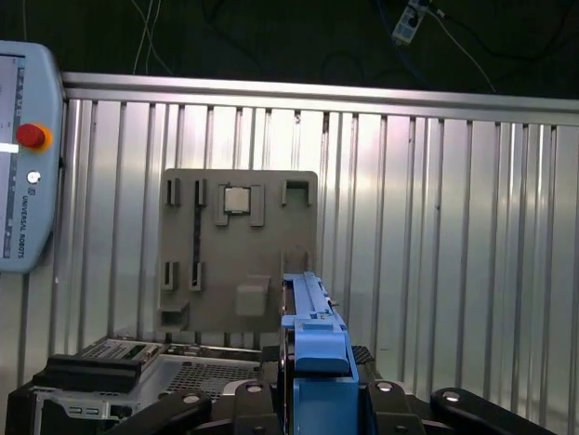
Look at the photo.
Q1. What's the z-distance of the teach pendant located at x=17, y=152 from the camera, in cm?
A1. 47.0 cm.

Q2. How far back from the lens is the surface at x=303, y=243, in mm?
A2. 496 mm.

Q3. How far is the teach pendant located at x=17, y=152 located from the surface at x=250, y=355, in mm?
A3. 398 mm.

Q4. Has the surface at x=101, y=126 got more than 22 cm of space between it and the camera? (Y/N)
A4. Y.

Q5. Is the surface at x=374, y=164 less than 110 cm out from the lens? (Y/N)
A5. Y.

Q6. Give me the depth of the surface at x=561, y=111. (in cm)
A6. 51.6 cm.

